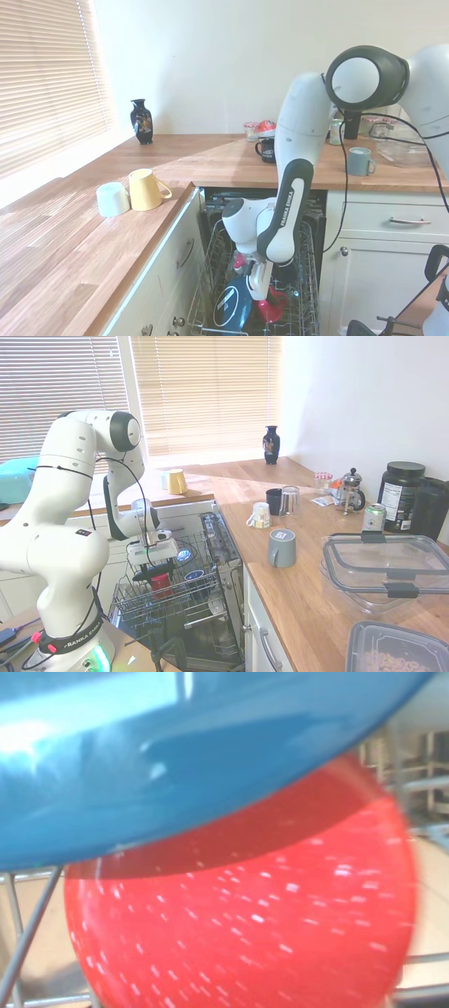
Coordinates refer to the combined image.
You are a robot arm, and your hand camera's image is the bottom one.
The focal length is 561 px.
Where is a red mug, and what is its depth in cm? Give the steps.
Pixel: (255, 924)
Endpoints: (93, 988), (414, 859)
Size in the image = √((414 - 93)² + (988 - 859)²) = 346 px
True size ≈ 8.0 cm
Distance from the camera = focal length × true size / size in the image = 561 × 8.0 / 346 = 13.0 cm
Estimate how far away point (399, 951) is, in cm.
12.8
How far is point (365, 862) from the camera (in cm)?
12.8
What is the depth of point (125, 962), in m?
0.127
